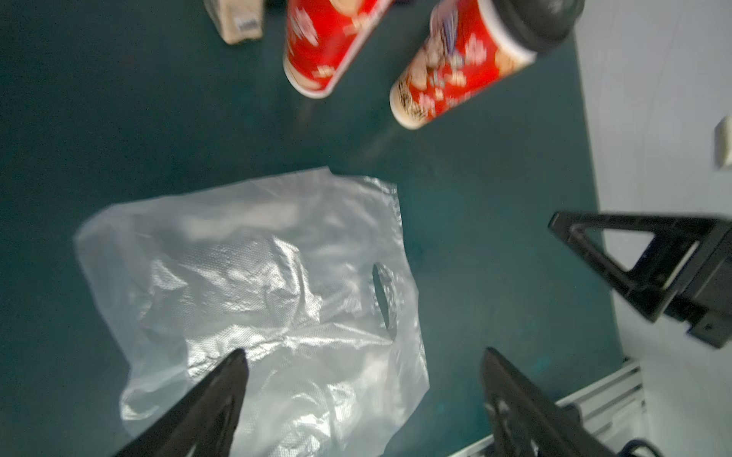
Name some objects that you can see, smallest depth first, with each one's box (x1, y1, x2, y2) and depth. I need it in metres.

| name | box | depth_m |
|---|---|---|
| red paper cup | [284, 0, 392, 98] | 0.197 |
| red paper cup | [390, 0, 536, 129] | 0.204 |
| clear plastic bag | [75, 168, 429, 457] | 0.269 |

